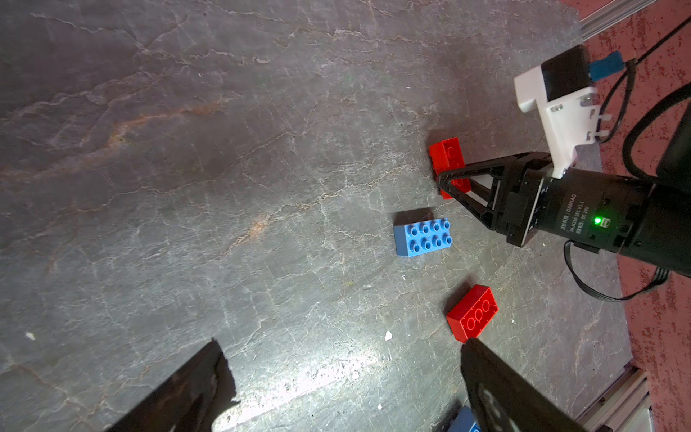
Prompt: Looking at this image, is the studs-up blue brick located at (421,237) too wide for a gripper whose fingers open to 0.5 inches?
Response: yes

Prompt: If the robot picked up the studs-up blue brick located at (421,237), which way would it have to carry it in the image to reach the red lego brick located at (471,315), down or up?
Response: down

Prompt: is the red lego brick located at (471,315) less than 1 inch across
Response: no

